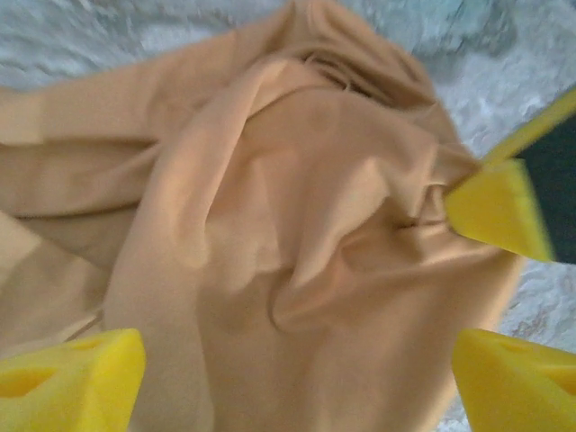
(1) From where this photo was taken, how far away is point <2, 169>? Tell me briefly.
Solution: In this image, the depth of point <2, 169> is roughly 17.6 centimetres.
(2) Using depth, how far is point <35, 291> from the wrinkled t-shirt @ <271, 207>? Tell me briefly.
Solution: The Euclidean distance from point <35, 291> to the wrinkled t-shirt @ <271, 207> measures 11.1 centimetres.
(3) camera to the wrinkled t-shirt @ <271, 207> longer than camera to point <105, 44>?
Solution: nope
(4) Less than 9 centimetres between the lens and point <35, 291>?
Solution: nope
